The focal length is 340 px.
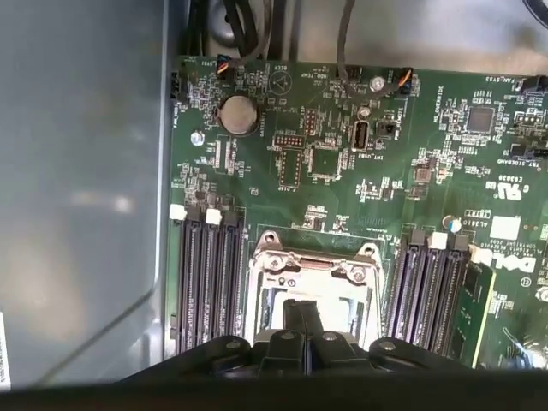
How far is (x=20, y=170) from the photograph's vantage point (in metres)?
0.103

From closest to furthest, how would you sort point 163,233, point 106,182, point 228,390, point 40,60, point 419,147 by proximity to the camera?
point 228,390 → point 40,60 → point 106,182 → point 419,147 → point 163,233

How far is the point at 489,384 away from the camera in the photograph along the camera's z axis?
72 mm

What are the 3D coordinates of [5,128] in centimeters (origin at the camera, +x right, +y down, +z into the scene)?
(-7.8, -2.3, 9.7)

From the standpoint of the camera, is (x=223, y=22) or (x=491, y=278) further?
(x=223, y=22)

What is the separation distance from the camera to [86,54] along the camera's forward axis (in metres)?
0.125

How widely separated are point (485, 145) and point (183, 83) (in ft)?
0.530

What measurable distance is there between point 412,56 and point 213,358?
17.6 cm

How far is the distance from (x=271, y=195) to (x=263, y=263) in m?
0.039

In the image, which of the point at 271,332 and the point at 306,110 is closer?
the point at 271,332

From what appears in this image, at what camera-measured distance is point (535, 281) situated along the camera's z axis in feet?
0.580

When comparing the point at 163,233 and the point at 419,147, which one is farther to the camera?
the point at 163,233

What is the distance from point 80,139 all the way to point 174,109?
71mm

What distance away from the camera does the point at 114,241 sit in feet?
0.512

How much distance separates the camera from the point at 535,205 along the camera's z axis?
0.170 metres

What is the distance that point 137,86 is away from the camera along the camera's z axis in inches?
6.30

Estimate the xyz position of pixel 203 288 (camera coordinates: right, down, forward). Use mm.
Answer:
(-42, 47, 200)

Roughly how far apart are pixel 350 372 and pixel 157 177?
0.451 feet

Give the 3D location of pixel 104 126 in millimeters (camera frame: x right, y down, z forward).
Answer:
(-71, -35, 141)

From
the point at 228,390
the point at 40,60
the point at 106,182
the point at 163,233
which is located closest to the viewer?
the point at 228,390

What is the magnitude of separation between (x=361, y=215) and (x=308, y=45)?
9.8 cm

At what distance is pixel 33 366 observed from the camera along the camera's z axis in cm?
11.8

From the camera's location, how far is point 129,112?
15.6cm
